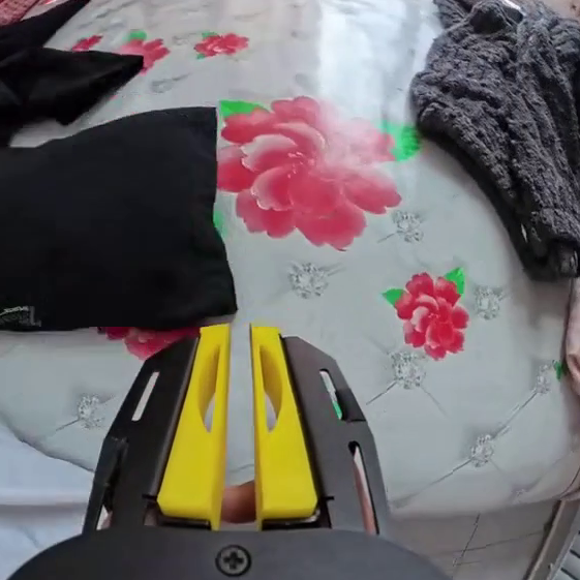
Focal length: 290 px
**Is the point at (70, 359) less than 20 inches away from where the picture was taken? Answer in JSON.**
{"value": true}

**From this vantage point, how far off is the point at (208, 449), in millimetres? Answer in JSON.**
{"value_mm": 63}

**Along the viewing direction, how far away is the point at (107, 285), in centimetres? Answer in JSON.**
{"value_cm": 21.3}

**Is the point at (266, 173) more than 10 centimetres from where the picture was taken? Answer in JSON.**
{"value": true}

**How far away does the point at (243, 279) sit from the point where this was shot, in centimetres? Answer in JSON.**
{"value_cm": 24.1}

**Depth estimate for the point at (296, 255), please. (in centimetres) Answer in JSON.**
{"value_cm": 25.0}

